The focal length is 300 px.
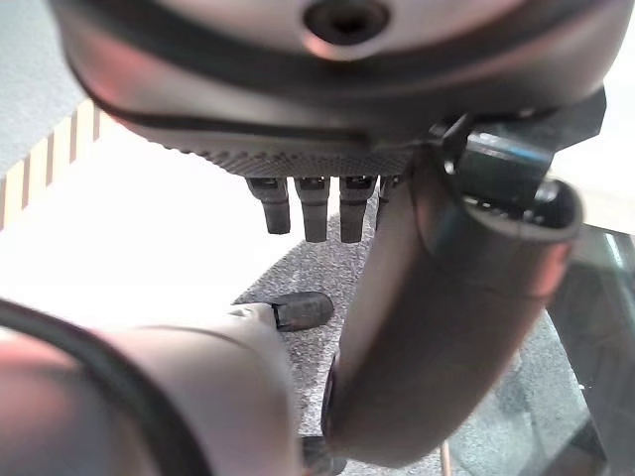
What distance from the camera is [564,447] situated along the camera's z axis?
1.911 feet

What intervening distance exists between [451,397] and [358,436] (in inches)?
1.22

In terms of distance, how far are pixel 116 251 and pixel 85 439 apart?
608 mm

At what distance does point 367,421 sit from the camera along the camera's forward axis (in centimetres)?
8.1

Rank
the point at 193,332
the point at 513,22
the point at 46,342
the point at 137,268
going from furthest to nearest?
the point at 137,268 → the point at 193,332 → the point at 46,342 → the point at 513,22

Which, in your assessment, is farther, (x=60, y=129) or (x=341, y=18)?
(x=60, y=129)

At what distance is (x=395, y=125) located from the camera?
5.6 centimetres

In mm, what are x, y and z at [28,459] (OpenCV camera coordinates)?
(-66, 46, 64)

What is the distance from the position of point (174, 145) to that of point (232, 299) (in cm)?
54.3

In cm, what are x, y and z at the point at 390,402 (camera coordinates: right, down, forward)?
(1.4, 3.8, 7.6)

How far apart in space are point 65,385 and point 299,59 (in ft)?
0.33

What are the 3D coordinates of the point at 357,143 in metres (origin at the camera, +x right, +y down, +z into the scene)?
(0.005, -0.022, 0.062)

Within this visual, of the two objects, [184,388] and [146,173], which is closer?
[184,388]

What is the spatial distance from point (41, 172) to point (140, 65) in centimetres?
75.5

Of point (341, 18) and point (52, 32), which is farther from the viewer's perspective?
point (52, 32)

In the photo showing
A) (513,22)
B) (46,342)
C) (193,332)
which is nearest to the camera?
(513,22)

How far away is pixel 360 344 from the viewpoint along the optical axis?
7.4 cm

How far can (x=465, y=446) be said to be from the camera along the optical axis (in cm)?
56.6

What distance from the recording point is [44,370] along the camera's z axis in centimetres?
8.4

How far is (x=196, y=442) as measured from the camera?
0.324 ft

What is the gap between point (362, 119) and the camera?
55 millimetres

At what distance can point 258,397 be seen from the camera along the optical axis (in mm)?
151

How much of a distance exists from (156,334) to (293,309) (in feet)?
1.35
